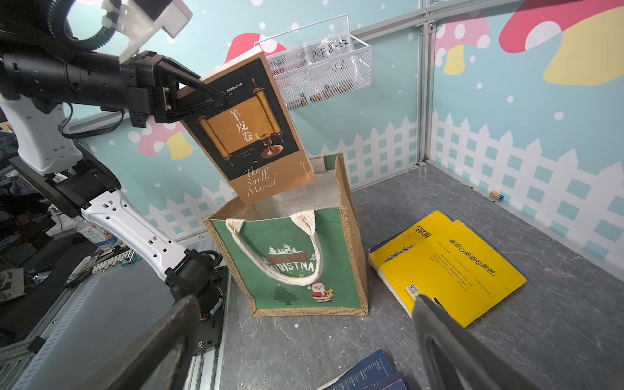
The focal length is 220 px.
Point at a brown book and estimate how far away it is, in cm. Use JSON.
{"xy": [245, 134], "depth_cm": 33.4}
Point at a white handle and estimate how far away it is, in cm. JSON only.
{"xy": [304, 220], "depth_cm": 31.8}
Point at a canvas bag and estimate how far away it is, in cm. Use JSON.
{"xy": [289, 241], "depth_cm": 35.3}
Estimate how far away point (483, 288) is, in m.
0.38
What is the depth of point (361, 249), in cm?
44.5
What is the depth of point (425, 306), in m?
0.08
